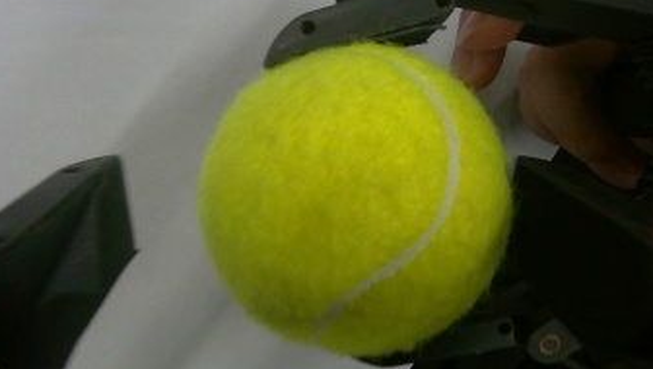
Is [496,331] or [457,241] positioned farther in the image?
[496,331]

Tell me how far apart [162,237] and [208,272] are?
0.023 metres

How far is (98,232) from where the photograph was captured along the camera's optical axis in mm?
81

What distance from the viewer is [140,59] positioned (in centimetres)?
15.5

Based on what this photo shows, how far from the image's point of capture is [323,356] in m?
0.183

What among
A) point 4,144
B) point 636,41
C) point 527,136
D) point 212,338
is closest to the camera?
point 636,41

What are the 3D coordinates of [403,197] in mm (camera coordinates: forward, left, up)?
(71, -13, -2)

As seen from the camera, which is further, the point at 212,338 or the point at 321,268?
the point at 212,338

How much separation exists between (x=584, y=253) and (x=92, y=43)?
6.41 inches

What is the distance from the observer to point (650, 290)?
6.2 cm

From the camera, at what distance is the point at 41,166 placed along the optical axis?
0.484 ft

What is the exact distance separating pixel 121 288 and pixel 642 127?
0.196 meters

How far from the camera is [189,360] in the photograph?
167mm

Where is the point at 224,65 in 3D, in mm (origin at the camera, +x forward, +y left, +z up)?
(164, 40, 46)

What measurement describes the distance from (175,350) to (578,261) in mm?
149

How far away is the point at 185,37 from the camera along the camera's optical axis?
15.9 centimetres

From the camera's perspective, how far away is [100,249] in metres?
0.081

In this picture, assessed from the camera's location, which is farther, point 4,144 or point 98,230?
point 4,144

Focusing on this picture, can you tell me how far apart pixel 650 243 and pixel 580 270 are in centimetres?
1.4

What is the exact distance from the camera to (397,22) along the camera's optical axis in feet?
0.324

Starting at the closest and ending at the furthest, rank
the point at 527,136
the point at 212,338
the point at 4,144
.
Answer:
the point at 4,144 < the point at 212,338 < the point at 527,136

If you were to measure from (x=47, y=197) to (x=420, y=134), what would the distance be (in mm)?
68

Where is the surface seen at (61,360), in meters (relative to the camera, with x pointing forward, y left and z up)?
(0.071, 0.048, -0.032)
